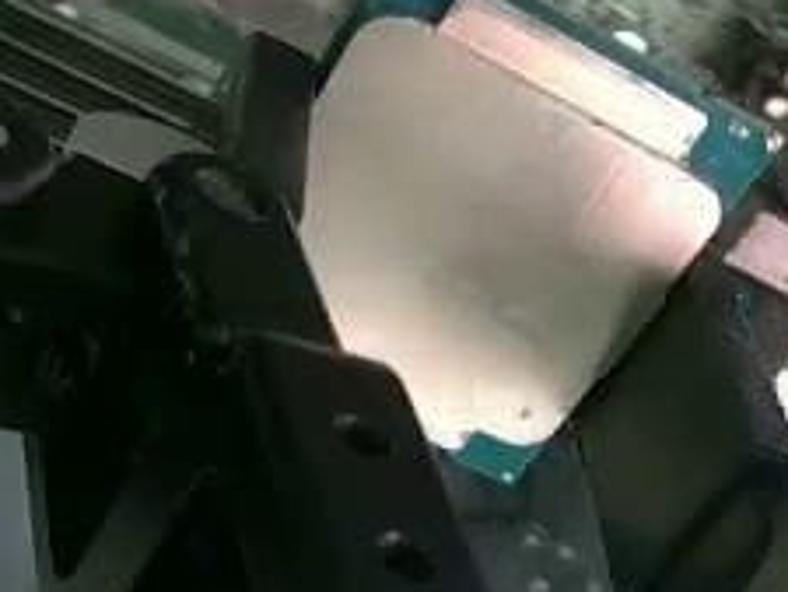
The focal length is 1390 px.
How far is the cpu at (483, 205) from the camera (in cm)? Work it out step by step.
Real size ≈ 4.2 cm
Edge pixels: (319, 93), (645, 317)
Size in the image = √((645 − 319)² + (317 − 93)²) = 396 px
Depth = focal length × real size ÷ size in the image = 1390 × 4.2 ÷ 396 = 14.7 cm
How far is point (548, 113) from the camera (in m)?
0.135
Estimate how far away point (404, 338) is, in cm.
14.9
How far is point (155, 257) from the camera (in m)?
0.104
